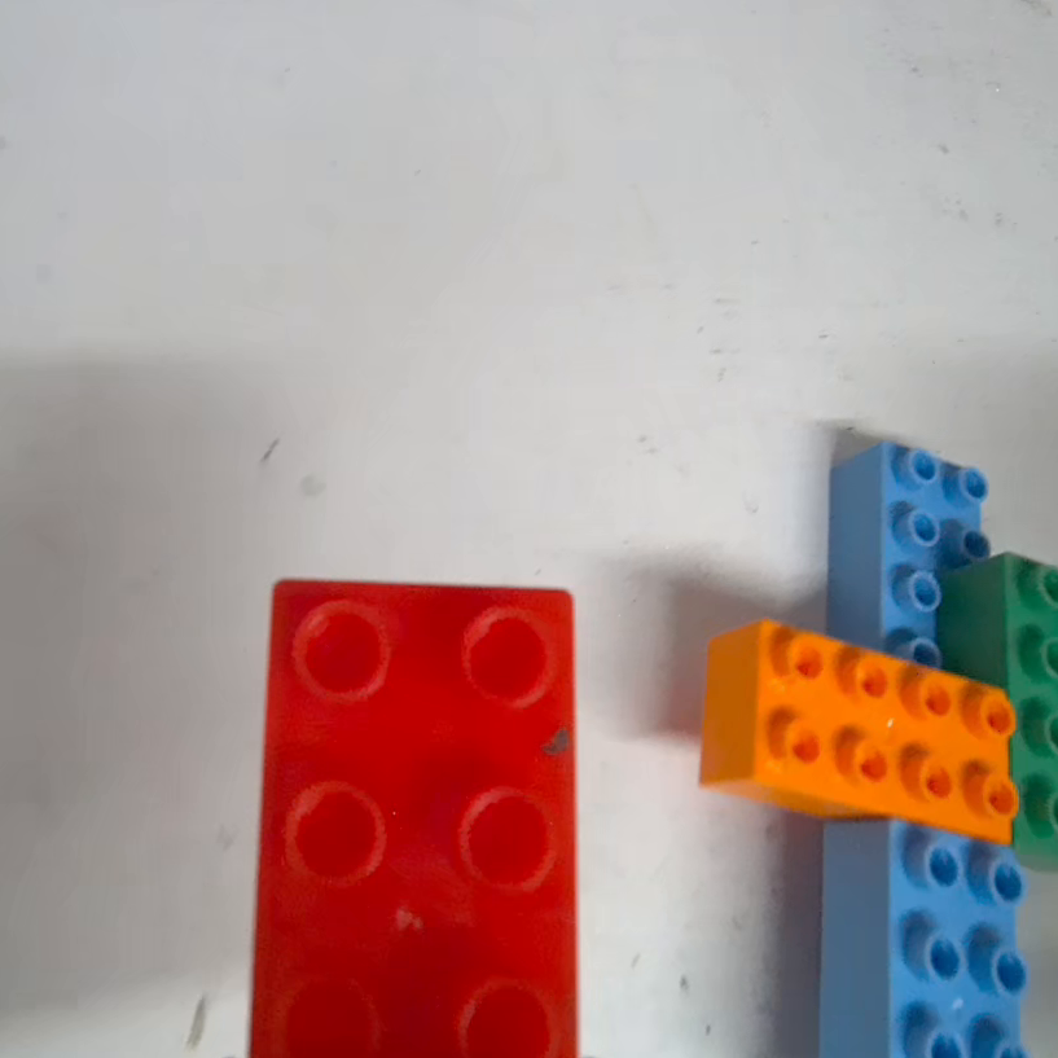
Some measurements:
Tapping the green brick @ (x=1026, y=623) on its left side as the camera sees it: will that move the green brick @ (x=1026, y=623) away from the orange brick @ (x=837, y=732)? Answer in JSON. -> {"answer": "yes"}
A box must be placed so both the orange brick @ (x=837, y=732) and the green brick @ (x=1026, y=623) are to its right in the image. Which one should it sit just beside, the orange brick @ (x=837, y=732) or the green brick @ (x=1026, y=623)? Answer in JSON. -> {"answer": "the orange brick"}
